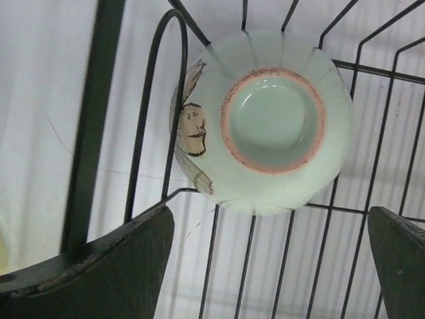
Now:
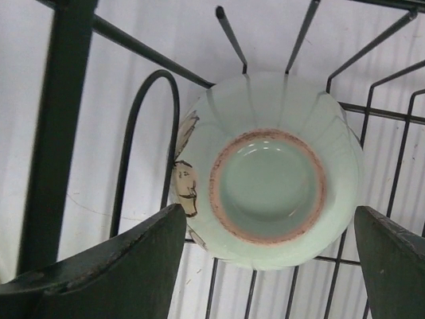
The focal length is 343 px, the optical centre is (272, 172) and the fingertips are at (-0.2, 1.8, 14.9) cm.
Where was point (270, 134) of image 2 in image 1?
[276, 71]
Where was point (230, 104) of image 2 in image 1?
[234, 51]
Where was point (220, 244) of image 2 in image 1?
[226, 182]
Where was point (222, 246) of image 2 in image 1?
[228, 184]
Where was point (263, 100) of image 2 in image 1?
[265, 47]
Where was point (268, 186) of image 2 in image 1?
[273, 120]
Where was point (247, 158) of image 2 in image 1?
[254, 95]
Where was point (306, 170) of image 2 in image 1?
[307, 106]
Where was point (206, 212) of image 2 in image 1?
[216, 146]
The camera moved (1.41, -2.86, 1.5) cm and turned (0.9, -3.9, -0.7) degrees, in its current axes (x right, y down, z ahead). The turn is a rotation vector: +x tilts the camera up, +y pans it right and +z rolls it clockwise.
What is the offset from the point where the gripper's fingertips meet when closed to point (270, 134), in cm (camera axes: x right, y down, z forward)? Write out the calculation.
Same point in image 1: (276, 71)
Lens distortion: small
Corrected for the turn = (276, 71) rotated by (-0.9, 3.9, 0.7) degrees = (301, 77)
Parallax in y = 77 - 134 = -57 px
Pixels from centre = 77 - 172 = -95 px
Depth = (focal length * move down - pixels from centre * move ahead) / parallax = (343 * (-2.86) - (-95) * 1.5) / (-57) = (-980.98 - (-142.5)) / (-57) = -838.48 / (-57) = 14.7 cm
Right of the camera = (x - centre x) * depth / focal length = (270 - 272) * 14.7 / 343 = -0.1 cm
Down from the camera = (y - centre y) * depth / focal length = (134 - 172) * 14.7 / 343 = -1.6 cm
Offset = (right, down, depth) - fingertips = (-0.1, -1.6, 14.7) - (-0.2, 1.8, 14.9) = (0.1, -3.4, -0.2) cm
Would closing now pinch that exact spot? no
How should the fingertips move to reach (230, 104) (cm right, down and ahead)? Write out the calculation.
Same point in image 1: (234, 51)
Lens distortion: small
Corrected for the turn = (234, 51) rotated by (-0.9, 3.9, 0.7) degrees = (259, 57)
Parallax in y = 57 - 104 = -47 px
Pixels from centre = 57 - 172 = -115 px
Depth = (focal length * move down - pixels from centre * move ahead) / parallax = (343 * (-2.86) - (-115) * 1.5) / (-47) = (-980.98 - (-172.5)) / (-47) = -808.48 / (-47) = 17.2 cm
Right of the camera = (x - centre x) * depth / focal length = (230 - 272) * 17.2 / 343 = -2.1 cm
Down from the camera = (y - centre y) * depth / focal length = (104 - 172) * 17.2 / 343 = -3.4 cm
Offset = (right, down, depth) - fingertips = (-2.1, -3.4, 17.2) - (-0.2, 1.8, 14.9) = (-1.9, -5.2, 2.3) cm
Would closing now pinch that exact spot? no
